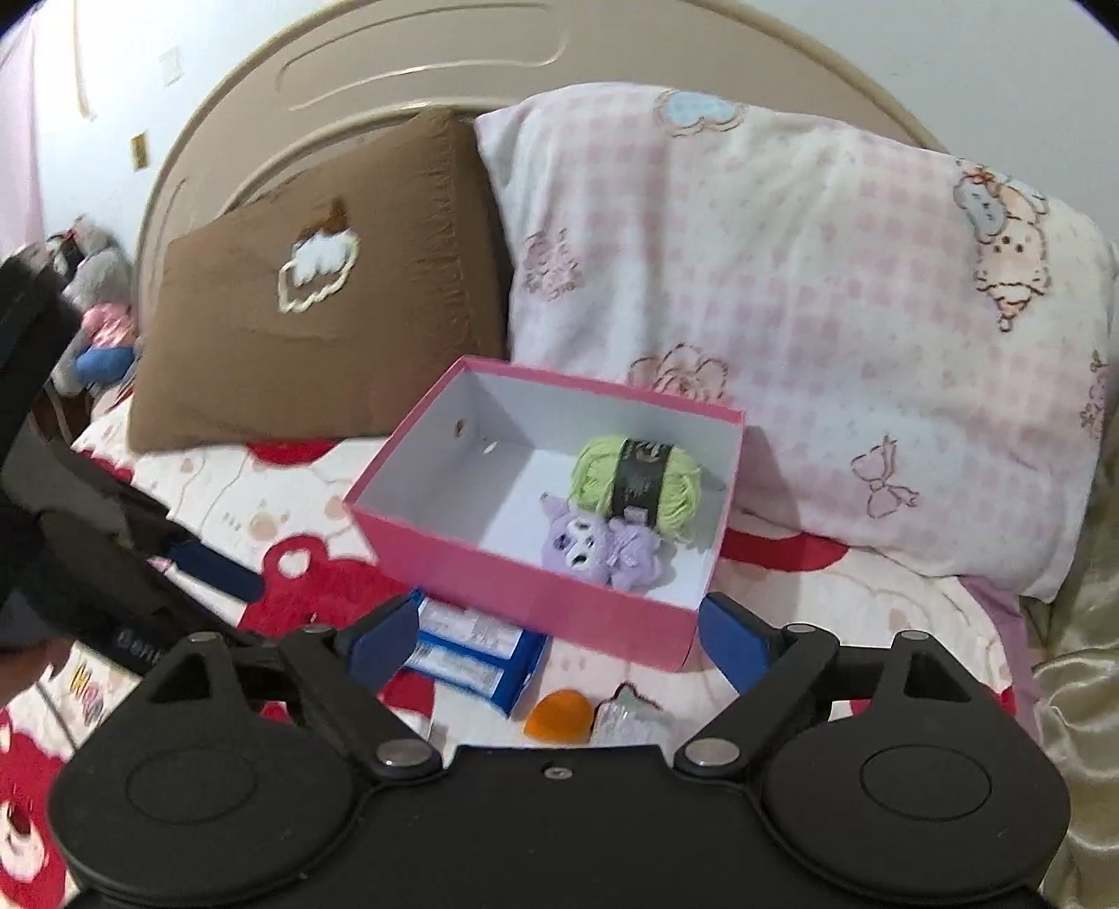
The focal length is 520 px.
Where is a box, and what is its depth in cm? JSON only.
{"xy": [490, 567], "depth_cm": 36.3}
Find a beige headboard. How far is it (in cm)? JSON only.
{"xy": [420, 70], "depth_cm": 43.7}
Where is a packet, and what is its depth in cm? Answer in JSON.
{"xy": [476, 658], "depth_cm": 39.8}
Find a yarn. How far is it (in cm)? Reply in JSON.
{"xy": [595, 476], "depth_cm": 45.6}
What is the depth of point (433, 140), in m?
0.447
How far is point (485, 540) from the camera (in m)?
0.492
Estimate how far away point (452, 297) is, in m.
0.509
